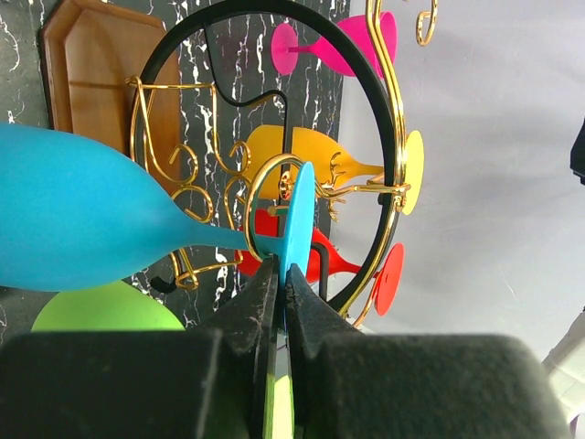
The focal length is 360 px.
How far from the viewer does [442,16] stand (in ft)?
2.184

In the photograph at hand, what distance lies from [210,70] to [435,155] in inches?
19.37

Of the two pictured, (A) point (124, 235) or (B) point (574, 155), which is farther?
(B) point (574, 155)

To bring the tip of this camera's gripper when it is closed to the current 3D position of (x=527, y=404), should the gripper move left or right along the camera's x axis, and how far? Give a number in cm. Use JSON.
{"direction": "right", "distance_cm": 2.2}

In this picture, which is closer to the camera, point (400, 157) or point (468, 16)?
point (400, 157)

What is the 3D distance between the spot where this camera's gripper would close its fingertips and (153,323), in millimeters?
127

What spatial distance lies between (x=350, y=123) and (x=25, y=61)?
0.637m

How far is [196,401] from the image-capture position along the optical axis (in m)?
0.031

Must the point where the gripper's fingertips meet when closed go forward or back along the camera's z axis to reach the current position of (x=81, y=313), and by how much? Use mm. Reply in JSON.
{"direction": "forward", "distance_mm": 77}

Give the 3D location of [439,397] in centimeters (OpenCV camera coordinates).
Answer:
(1.3, 1.5, 3.0)

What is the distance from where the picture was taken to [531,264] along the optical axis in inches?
26.60

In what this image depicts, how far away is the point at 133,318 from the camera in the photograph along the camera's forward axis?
229 mm

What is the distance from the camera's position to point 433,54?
688 mm

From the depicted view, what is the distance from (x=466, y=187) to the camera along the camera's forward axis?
2.331ft

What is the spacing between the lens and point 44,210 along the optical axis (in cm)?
14.1

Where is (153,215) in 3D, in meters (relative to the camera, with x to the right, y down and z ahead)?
(-0.058, -0.003, 0.157)

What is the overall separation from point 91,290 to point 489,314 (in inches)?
30.07

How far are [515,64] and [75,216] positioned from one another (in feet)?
2.421

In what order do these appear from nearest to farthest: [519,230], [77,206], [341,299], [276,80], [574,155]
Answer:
[77,206], [341,299], [574,155], [276,80], [519,230]

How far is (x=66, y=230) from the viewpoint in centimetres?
14.3

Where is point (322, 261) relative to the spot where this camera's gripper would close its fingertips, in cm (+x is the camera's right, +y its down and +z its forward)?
(2.9, 1.1, 12.2)

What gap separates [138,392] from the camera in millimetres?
30

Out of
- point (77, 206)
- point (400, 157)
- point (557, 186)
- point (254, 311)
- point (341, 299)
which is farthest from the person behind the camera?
point (557, 186)

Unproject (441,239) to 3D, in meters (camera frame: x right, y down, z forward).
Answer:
(0.332, 0.037, 0.762)

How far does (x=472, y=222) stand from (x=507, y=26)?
357 millimetres

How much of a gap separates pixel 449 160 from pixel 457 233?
153mm
